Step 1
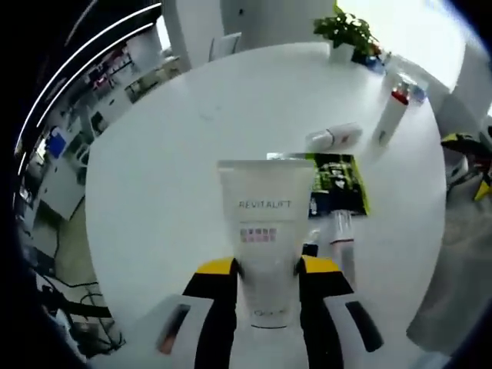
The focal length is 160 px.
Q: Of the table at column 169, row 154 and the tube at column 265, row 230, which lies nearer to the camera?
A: The tube.
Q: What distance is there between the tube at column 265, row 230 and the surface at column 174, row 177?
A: 25.0 cm.
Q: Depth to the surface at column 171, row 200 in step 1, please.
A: 24.7 cm.
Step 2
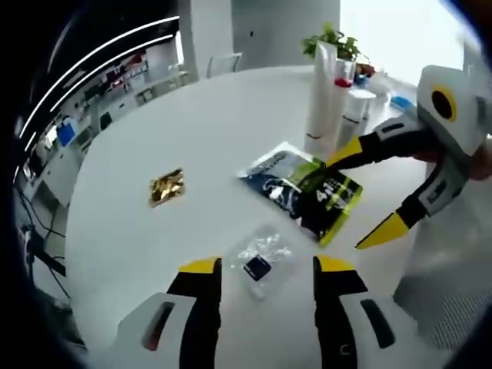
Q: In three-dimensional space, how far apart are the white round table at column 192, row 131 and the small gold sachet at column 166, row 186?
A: 17.7 cm.
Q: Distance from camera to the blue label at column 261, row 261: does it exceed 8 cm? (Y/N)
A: Y.
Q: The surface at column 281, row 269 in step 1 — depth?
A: 9.7 cm.
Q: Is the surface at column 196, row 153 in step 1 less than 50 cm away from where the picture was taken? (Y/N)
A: Y.
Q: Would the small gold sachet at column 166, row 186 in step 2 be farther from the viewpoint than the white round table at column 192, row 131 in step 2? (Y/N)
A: N.
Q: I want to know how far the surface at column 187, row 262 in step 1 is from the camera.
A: 19.4 cm.
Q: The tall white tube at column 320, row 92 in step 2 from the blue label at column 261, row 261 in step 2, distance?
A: 23.0 cm.
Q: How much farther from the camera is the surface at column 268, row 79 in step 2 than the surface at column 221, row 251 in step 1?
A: 50.0 cm.
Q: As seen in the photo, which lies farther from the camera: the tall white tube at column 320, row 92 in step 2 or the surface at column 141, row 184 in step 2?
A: The surface at column 141, row 184 in step 2.
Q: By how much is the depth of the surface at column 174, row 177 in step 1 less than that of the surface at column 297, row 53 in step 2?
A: 164.0 cm.
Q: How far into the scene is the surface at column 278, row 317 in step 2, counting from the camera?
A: 12.1 cm.
